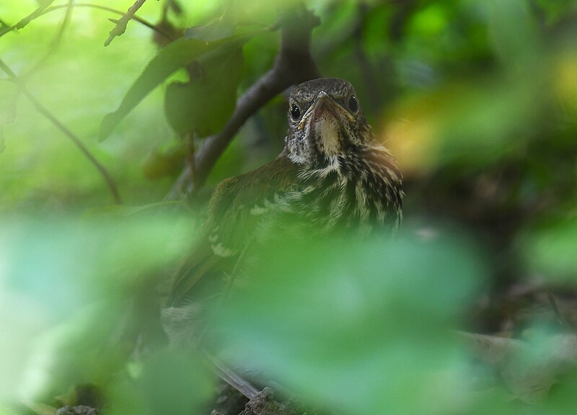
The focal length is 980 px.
Query: length the green leaf at (162, 72) please
Result: Roughly 0.074 metres.
Query: Between the green leaf at (162, 72) and the dry stick at (259, 94), how far is it?
Result: Roughly 0.098 metres.
Query: Find the distance between the green leaf at (162, 72) and the camera.
Result: Roughly 0.400 metres.
